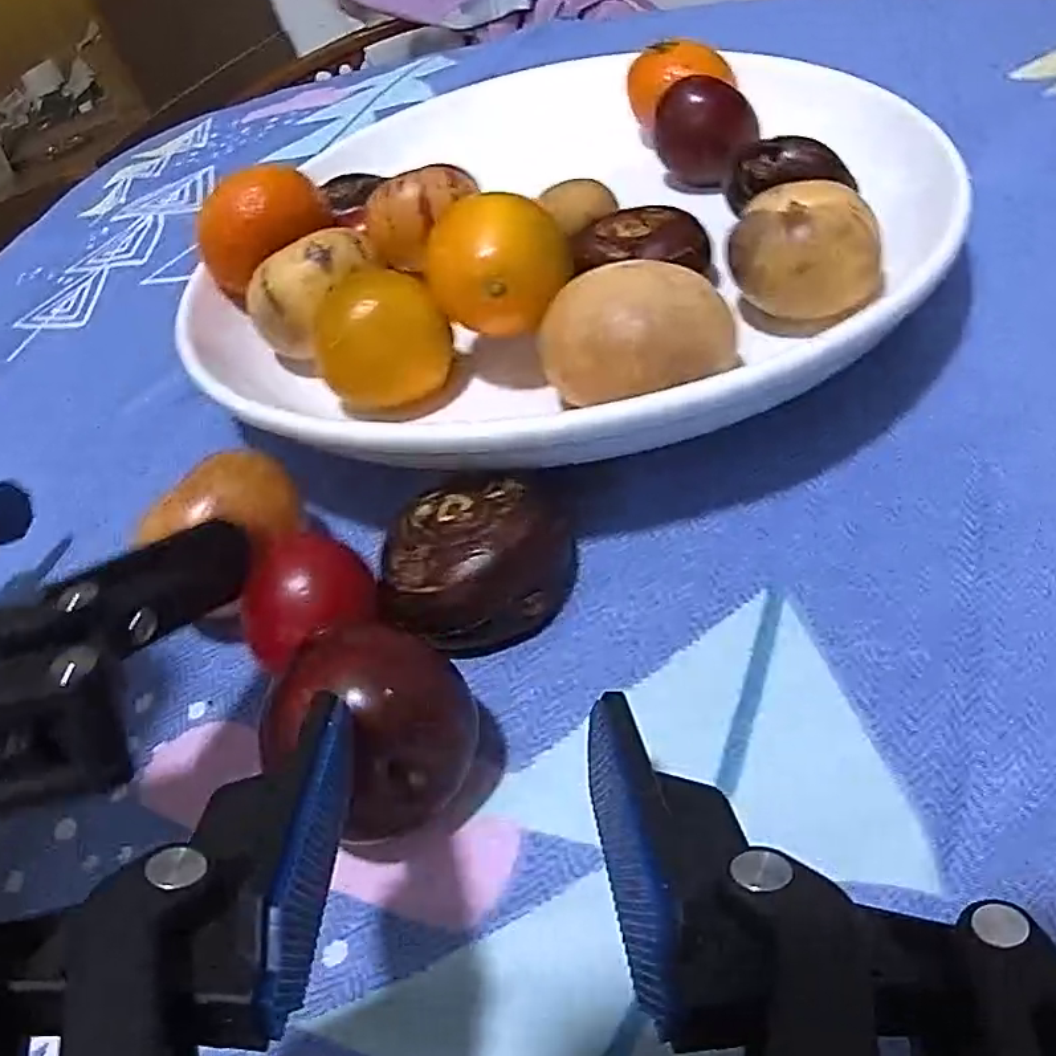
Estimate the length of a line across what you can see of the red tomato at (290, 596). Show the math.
Actual size ≈ 2.9 cm
Edges: (241, 625), (360, 557)
Apparent size = sqrt((360 - 241)^2 + (625 - 557)^2) = 137 px
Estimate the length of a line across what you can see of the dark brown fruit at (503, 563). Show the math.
Actual size ≈ 4.1 cm
Edges: (380, 563), (575, 563)
Apparent size = 575 - 380 = 195 px
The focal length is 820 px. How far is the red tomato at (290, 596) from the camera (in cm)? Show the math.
Depth = focal length * actual size / apparent size = 820 * 2.9 / 137 = 17.4 cm
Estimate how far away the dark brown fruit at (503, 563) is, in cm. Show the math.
Depth = focal length * actual size / apparent size = 820 * 4.1 / 195 = 17.2 cm
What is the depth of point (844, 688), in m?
0.14
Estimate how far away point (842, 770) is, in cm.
13.1
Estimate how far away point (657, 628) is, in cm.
16.4
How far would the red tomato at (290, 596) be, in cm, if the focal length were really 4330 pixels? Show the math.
Depth = focal length * actual size / apparent size = 4330 * 2.9 / 137 = 91.7 cm
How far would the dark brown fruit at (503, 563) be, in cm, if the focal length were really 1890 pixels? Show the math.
Depth = focal length * actual size / apparent size = 1890 * 4.1 / 195 = 39.7 cm
